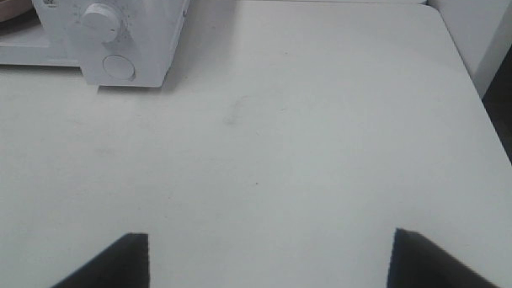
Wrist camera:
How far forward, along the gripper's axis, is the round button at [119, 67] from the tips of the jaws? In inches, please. In the gripper's forward direction, the gap from the tips to the round button at [119, 67] measures 15.7in.
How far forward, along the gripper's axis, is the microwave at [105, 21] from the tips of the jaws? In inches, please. In the gripper's forward direction, the gap from the tips to the microwave at [105, 21] measures 13.9in.
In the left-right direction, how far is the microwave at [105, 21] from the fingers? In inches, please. Measured sideways from the fingers, the position of the microwave at [105, 21] is 6.3in to the left.
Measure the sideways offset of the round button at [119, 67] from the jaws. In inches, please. The sideways correction needed to align the end effector with the round button at [119, 67] is 6.6in to the left.
